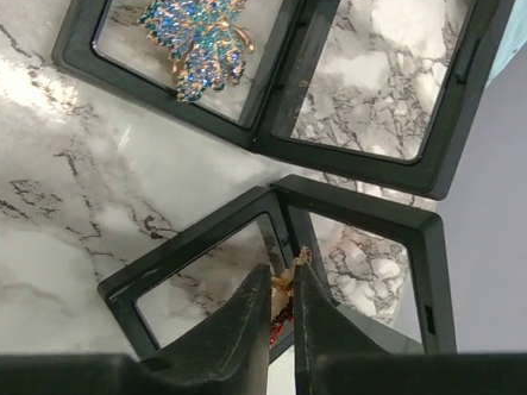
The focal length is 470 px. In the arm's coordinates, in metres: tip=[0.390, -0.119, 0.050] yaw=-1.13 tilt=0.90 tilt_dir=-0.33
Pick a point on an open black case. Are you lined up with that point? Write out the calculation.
Open black case: at (432, 284)
Where the gripper would land if lowered straight down: (221, 247)
Error right in the picture: about 0.020 m
Error up in the picture: about 0.004 m
Picture right, in the arm's axes = (cos(yaw), sin(yaw)) = (cos(-1.13), sin(-1.13)) = (0.427, -0.904)
Picture up, in the arm's axes = (-sin(yaw), cos(yaw)) = (0.904, 0.427)
Move = error right * picture right + error up * picture up = 0.020 * (0.427, -0.904) + 0.004 * (0.904, 0.427) = (0.012, -0.016) m
Goal = tip + move = (0.390, -0.119) + (0.012, -0.016) = (0.402, -0.135) m
Length of the move = sqrt(0.012^2 + (-0.016)^2) = 0.02000 m
Lined up (within 0.02 m)? 0.02000 >= 0.02, so no
